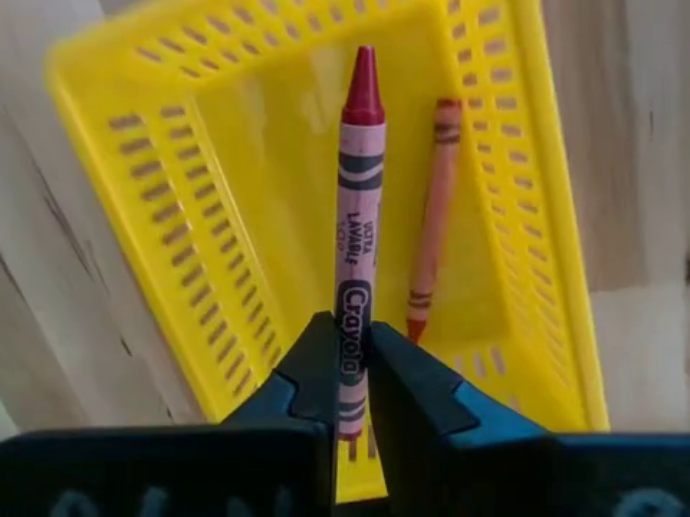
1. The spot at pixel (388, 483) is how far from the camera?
0.084 m
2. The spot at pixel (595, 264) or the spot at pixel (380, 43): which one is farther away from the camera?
the spot at pixel (595, 264)
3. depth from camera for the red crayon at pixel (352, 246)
0.097 m
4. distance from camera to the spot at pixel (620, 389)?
0.196 m
